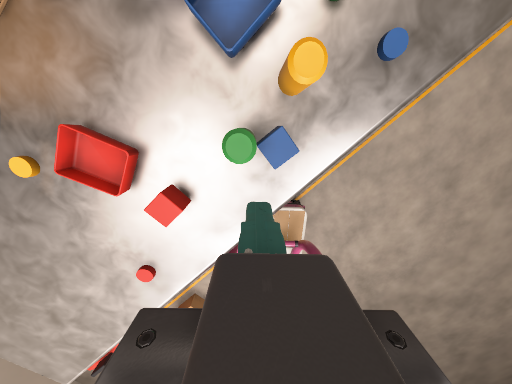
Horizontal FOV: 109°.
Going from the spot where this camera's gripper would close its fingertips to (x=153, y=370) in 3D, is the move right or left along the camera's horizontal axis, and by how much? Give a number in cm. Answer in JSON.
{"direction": "left", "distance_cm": 2.6}

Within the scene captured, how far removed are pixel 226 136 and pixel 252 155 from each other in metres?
0.042

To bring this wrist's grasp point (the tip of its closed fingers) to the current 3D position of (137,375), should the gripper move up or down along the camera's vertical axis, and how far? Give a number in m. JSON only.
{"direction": "down", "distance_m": 0.025}

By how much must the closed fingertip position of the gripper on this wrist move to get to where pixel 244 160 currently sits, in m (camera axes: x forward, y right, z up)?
(0.083, -0.018, 0.060)

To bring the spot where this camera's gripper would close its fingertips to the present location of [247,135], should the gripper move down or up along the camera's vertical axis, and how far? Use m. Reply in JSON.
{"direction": "up", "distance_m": 0.091}

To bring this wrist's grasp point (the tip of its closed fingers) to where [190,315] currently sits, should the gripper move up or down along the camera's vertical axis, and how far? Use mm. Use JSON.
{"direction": "down", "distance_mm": 20}

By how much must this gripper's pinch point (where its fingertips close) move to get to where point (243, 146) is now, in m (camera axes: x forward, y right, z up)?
(0.075, -0.019, 0.077)

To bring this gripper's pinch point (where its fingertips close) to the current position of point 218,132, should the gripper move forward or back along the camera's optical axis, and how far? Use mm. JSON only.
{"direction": "forward", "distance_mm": 159}

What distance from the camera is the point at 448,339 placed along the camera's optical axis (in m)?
1.797

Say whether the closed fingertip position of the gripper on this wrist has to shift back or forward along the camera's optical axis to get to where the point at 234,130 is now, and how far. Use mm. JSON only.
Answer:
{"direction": "forward", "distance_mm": 71}

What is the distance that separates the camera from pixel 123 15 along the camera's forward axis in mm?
269

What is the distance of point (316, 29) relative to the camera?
27.8 centimetres

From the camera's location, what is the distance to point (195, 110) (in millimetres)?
314

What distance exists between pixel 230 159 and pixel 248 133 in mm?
42

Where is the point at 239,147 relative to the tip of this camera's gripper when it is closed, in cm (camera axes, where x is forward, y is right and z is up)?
(7.5, -2.4, 7.6)

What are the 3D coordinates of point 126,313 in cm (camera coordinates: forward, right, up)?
(47.6, -33.8, -31.8)

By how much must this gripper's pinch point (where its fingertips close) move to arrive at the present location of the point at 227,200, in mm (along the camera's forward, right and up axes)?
(204, -61, -1)

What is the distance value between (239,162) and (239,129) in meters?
0.043

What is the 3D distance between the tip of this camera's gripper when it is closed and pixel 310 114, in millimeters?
234

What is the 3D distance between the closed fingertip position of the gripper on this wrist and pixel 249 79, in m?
0.241
